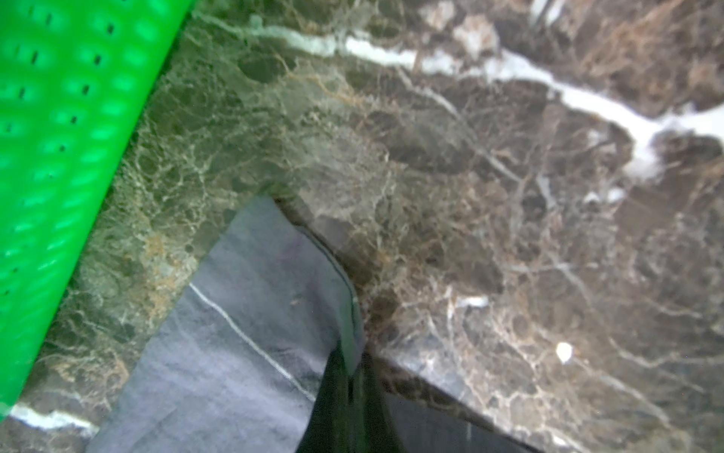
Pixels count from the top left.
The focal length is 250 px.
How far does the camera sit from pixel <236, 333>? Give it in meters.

0.098 meters

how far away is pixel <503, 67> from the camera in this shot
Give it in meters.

0.081 meters

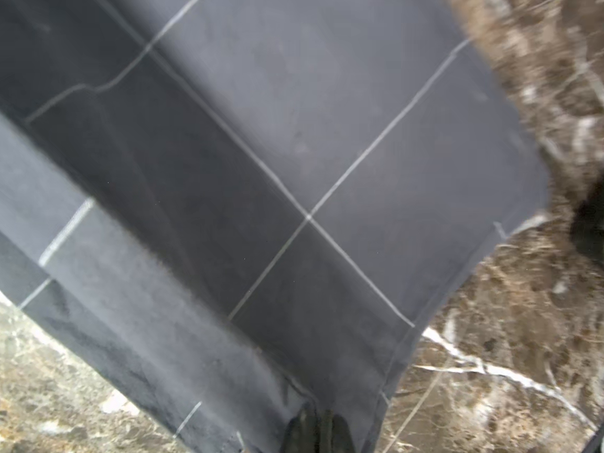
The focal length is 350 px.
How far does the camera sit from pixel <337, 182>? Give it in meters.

0.174 meters

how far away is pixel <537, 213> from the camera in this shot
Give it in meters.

0.198 meters

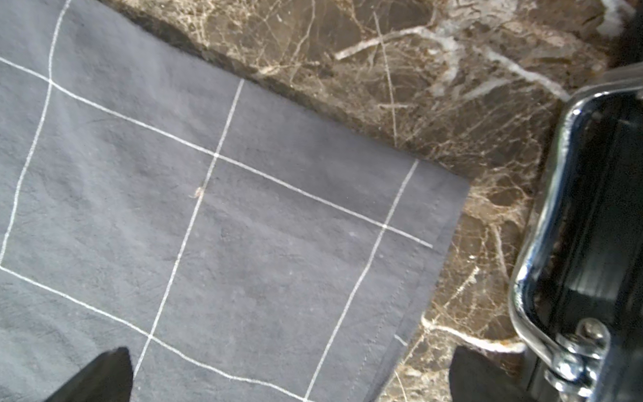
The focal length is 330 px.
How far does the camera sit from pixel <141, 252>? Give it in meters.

0.169 meters

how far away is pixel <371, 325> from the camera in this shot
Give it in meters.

0.179 meters

